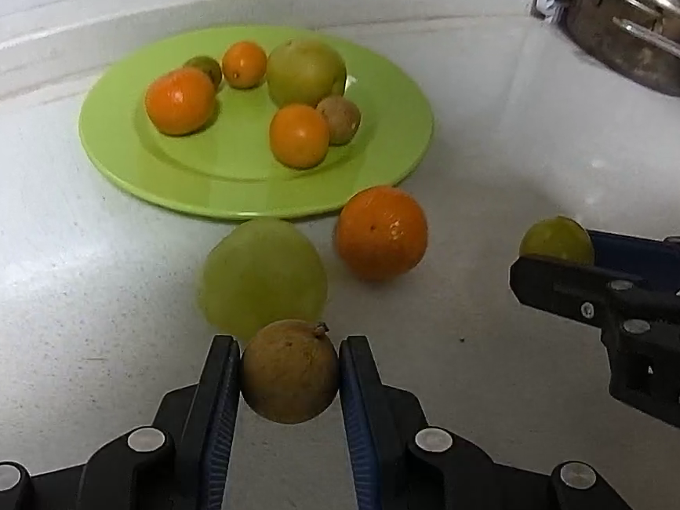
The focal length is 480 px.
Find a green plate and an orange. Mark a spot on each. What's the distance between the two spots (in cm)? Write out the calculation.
Green plate: pixel (389, 158), depth ≈ 26.1 cm
Orange: pixel (381, 233), depth ≈ 20.0 cm
Difference across the image ≈ 4.4 cm
Depth difference = 26.1 − 20.0 = 6.1 cm
Total distance = √(difference across the image² + depth difference²) = √(4.4² + 6.1²) = 7.5 cm
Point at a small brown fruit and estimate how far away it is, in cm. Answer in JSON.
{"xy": [291, 370], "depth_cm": 10.8}
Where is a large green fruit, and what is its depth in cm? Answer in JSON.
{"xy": [263, 276], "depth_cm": 16.7}
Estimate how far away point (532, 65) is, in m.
0.418
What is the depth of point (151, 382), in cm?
18.1
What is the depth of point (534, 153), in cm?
30.7
